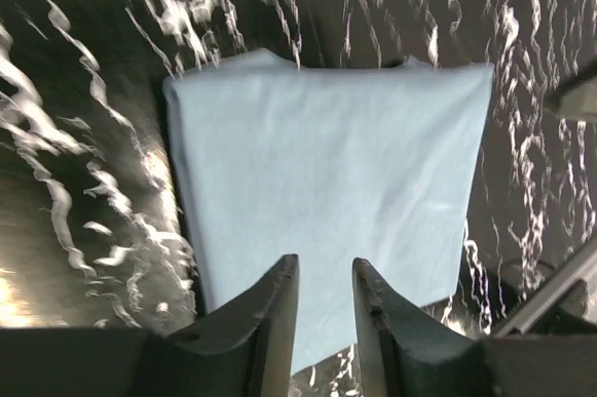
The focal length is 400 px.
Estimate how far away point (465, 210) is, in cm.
40.2
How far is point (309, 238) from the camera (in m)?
0.293
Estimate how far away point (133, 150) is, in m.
0.246
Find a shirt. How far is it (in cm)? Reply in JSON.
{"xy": [329, 170], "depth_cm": 29.3}
